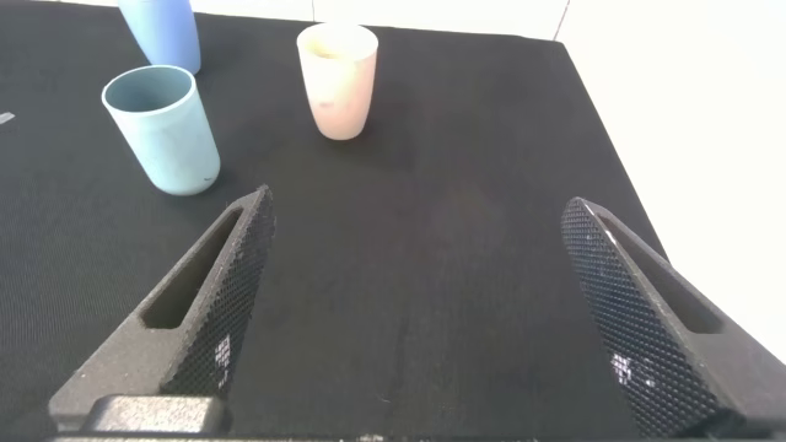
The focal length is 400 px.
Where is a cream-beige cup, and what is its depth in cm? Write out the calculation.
Location: (337, 80)
Endpoints: (303, 81), (373, 81)
Apparent size = 373 - 303 = 70 px
Physical size ≈ 7.0 cm
Depth = focal length · physical size / apparent size = 400 · 7.0 / 70 = 40.0 cm
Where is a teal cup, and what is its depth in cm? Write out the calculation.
Location: (162, 129)
Endpoints: (132, 151), (203, 107)
Apparent size = √((203 - 132)² + (151 - 107)²) = 84 px
Physical size ≈ 7.1 cm
Depth = focal length · physical size / apparent size = 400 · 7.1 / 84 = 33.8 cm
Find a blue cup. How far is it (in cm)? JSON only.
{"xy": [161, 30], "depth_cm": 45.1}
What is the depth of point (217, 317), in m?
0.09
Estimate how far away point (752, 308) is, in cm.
31.0
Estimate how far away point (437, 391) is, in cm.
28.1
